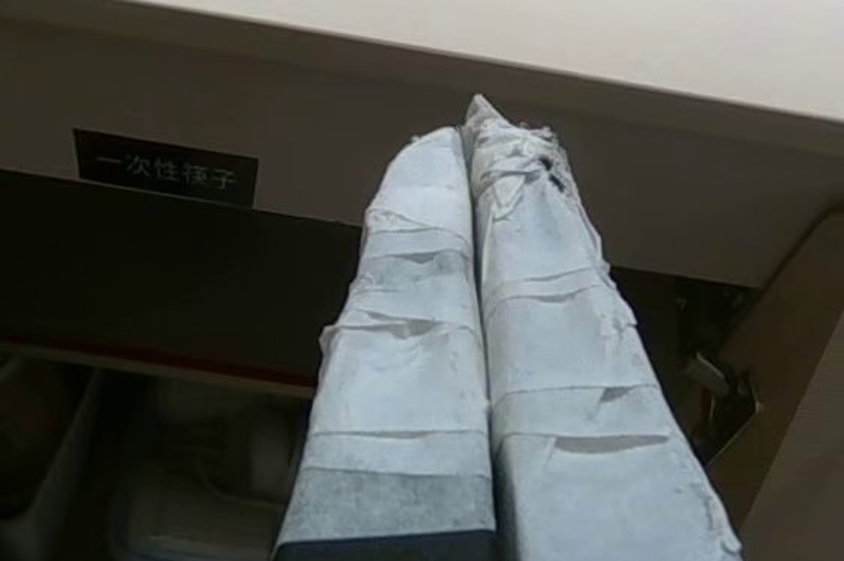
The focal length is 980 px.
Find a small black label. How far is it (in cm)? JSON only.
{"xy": [165, 166], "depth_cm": 35.2}
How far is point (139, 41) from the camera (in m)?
0.304
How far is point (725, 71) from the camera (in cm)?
31.3
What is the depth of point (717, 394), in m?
0.408
